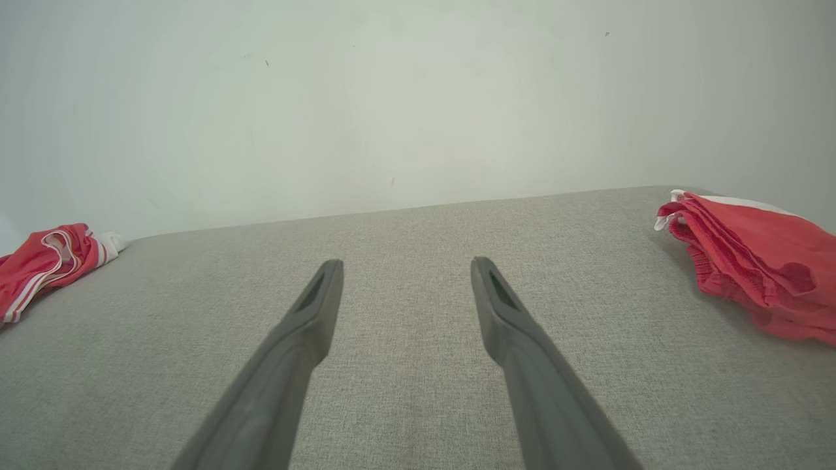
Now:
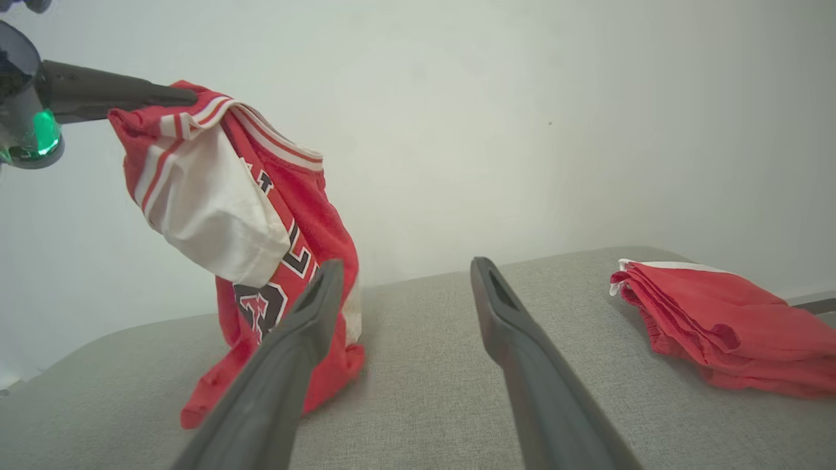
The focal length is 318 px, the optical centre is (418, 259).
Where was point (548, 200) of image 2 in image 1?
[592, 129]
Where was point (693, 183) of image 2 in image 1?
[762, 124]
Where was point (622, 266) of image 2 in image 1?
[674, 198]
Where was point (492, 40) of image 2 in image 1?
out of view
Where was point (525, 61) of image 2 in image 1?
out of view
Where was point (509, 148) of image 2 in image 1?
[555, 62]
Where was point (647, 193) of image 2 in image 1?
[707, 130]
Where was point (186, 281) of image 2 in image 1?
[199, 194]
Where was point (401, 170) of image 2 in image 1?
[428, 81]
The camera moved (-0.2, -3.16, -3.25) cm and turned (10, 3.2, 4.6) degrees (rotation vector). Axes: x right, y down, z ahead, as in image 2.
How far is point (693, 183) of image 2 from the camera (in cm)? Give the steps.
Same point in image 1: (762, 124)
Lens distortion: too large to triangulate
Depth ~ 59.4 cm
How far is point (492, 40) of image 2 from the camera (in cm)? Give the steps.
Same point in image 1: out of view, so can't triangulate
Depth ~ 53.7 cm
